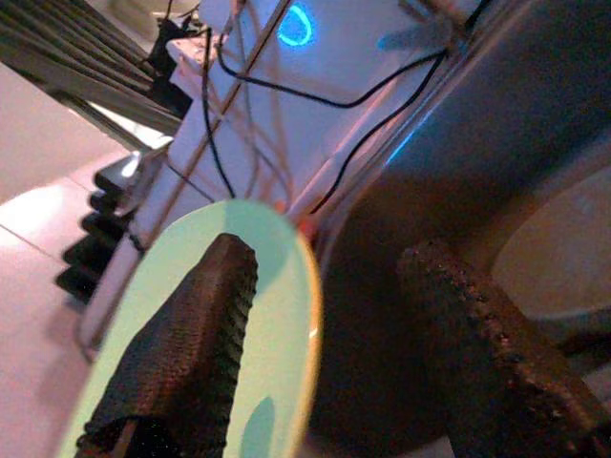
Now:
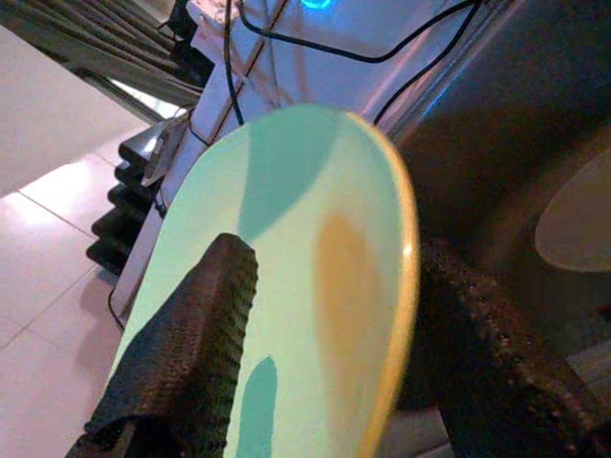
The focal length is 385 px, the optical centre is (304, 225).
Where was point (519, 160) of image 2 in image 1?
[479, 204]
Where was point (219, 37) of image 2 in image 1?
[197, 76]
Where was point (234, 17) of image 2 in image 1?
[213, 57]
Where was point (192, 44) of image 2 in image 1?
[171, 80]
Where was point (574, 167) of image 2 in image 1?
[527, 211]
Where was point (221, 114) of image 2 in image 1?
[198, 148]
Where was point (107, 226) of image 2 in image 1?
[77, 254]
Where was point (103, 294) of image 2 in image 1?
[71, 323]
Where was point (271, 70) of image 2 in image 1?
[247, 109]
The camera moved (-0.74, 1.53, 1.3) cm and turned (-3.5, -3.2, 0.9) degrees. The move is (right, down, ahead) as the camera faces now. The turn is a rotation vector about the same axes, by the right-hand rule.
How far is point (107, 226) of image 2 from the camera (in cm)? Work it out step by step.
Match in image 1: (77, 254)
Lens distortion: small
With the camera's turn undone = (77, 254) rotated by (3.5, 3.2, -0.9) degrees = (106, 233)
Disparity in y = 233 − 226 = 7 px, too small to triangulate
Estimated depth ≈ 82.8 cm
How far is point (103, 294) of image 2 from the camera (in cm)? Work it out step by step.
Match in image 1: (71, 323)
Lens distortion: small
With the camera's turn undone = (71, 323) rotated by (3.5, 3.2, -0.9) degrees = (104, 299)
Disparity in y = 299 − 294 = 5 px, too small to triangulate
Estimated depth ≈ 94.4 cm
